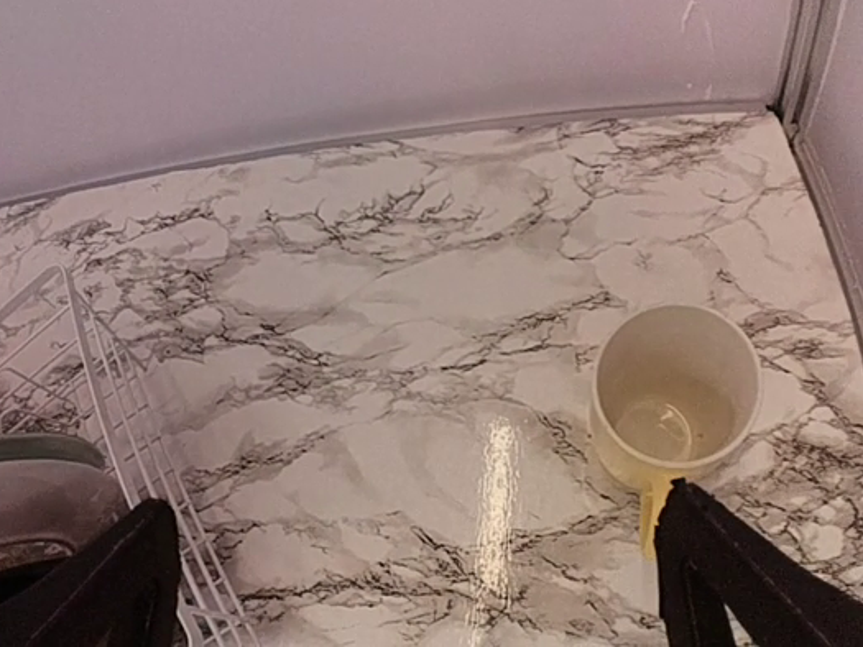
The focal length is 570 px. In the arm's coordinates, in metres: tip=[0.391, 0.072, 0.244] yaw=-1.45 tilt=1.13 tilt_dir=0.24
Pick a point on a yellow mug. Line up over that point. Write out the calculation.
Yellow mug: at (676, 393)
Spot straight below the gripper: (511, 591)
Gap right in the image ~ 0.106 m
Gap up in the image ~ 0.097 m
Image right, in the arm's axes = (cos(yaw), sin(yaw)) = (cos(-1.45), sin(-1.45)) = (0.121, -0.993)
Image up, in the arm's axes = (-sin(yaw), cos(yaw)) = (0.993, 0.121)
Move = gap right * image right + gap up * image up = 0.106 * (0.121, -0.993) + 0.097 * (0.993, 0.121) = (0.109, -0.094) m
Target = tip + move = (0.391, 0.072) + (0.109, -0.094) = (0.500, -0.022) m
Length of the move = sqrt(0.109**2 + (-0.094)**2) = 0.144 m
Lined up already (within 0.02 m)? 0.144 >= 0.02, so no
